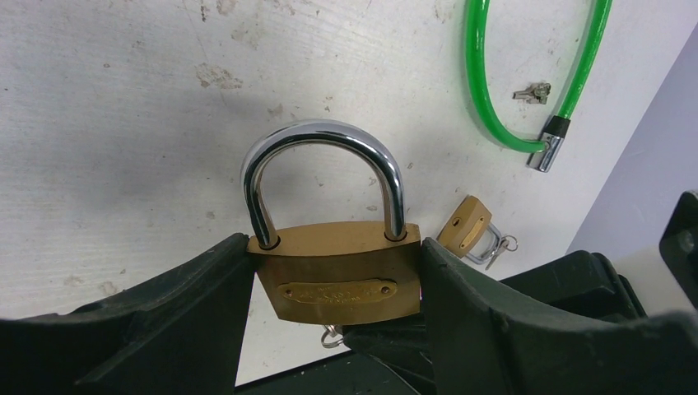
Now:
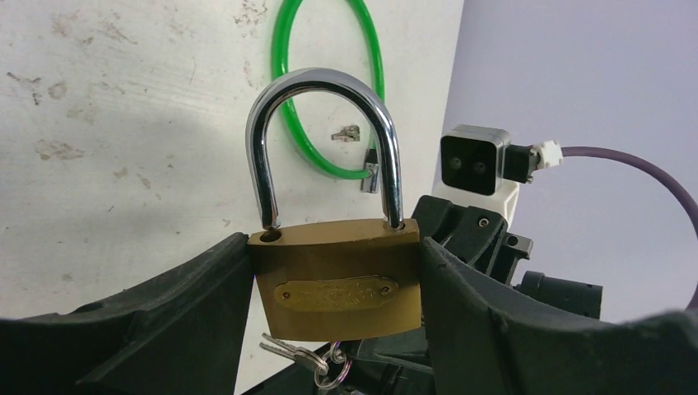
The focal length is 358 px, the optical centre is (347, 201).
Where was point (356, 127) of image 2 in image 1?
[547, 87]
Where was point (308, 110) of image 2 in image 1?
[496, 57]
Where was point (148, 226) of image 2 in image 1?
[293, 174]
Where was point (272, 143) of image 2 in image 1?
[442, 94]
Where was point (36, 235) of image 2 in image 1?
[188, 168]
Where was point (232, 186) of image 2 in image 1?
[387, 141]
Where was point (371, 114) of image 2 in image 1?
moved
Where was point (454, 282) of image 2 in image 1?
on the gripper
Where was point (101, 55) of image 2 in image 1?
out of view
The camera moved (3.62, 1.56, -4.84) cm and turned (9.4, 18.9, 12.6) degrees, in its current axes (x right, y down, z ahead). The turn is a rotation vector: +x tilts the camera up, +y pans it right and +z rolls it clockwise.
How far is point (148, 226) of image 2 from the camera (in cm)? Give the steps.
Same point in image 1: (293, 174)
Lens distortion: small
Without the rotation = (293, 174) rotated by (-9.4, -18.9, -12.6) degrees = (163, 261)
Shift in y = 261 - 226 = 35 px
Pixels from centre = 261 - 201 = 60 px
Depth = (focal length × move down - pixels from centre × move ahead) / shift = (358 × 1.56 - 60 × (-4.84)) / 35 = (558.48 - (-290.4)) / 35 = 848.88 / 35 = 24.3 cm
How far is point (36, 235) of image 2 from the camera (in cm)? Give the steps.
Same point in image 1: (188, 168)
Lens distortion: small
Without the rotation = (188, 168) rotated by (-9.4, -18.9, -12.6) degrees = (16, 286)
Shift in y = 286 - 235 = 51 px
Pixels from centre = 286 - 201 = 85 px
Depth = (focal length × move down - pixels from centre × move ahead) / shift = (358 × 1.56 - 85 × (-4.84)) / 51 = (558.48 - (-411.4)) / 51 = 969.88 / 51 = 19.0 cm
